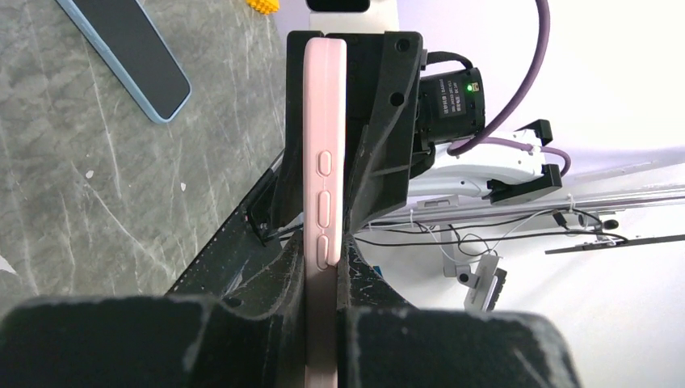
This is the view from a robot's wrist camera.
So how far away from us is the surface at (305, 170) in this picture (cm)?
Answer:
9.9 cm
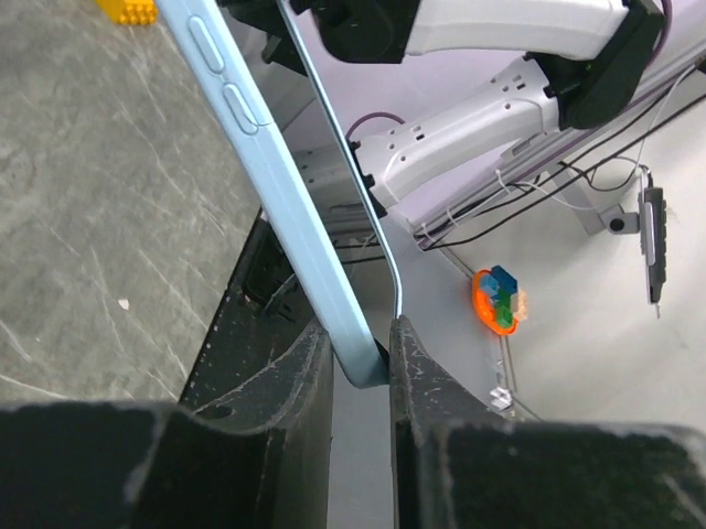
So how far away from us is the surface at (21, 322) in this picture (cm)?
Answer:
33.5 cm
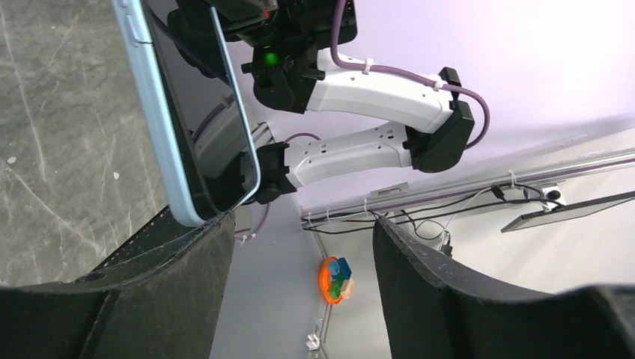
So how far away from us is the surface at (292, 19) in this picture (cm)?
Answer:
29.3 cm
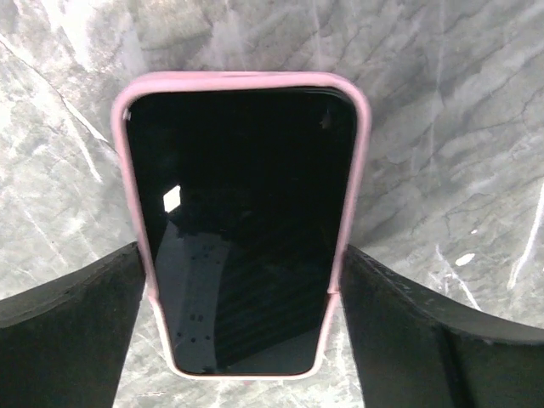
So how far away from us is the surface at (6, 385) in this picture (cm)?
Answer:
6.5 cm
